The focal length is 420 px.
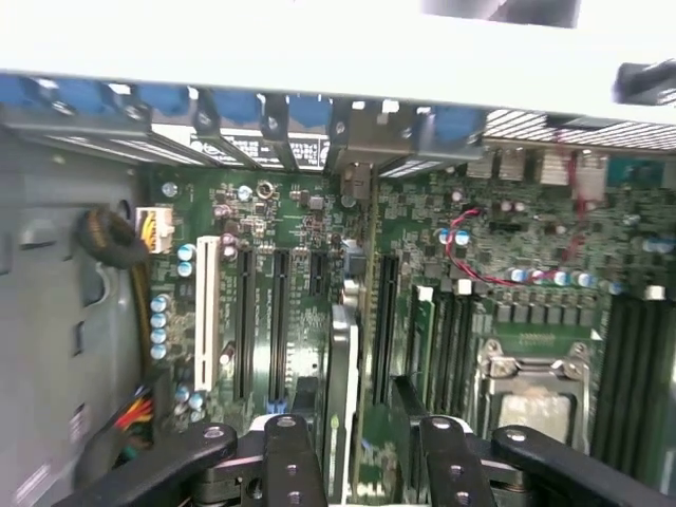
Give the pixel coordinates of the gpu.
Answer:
[341,371]

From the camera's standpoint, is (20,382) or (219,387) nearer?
(20,382)

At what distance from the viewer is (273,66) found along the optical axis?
0.274 ft

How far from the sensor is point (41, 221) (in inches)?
5.97

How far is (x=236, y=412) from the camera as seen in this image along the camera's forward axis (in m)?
0.249

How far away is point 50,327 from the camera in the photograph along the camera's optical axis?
6.33 inches

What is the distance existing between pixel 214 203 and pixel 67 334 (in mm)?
99

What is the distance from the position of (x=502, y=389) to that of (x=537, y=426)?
33 millimetres

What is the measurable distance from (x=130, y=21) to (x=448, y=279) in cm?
18.9

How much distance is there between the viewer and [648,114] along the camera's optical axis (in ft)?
0.299

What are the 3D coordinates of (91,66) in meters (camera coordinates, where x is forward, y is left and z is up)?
(0.082, 0.049, 0.038)

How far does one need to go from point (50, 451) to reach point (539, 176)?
0.844ft

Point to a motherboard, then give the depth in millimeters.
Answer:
(507, 275), 247 millimeters

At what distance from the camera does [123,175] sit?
212mm

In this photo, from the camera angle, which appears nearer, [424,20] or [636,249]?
[424,20]

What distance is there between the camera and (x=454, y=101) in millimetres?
87

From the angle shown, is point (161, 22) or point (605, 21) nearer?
point (161, 22)

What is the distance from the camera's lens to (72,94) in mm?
111

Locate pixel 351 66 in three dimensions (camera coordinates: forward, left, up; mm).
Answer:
(84, -3, 39)
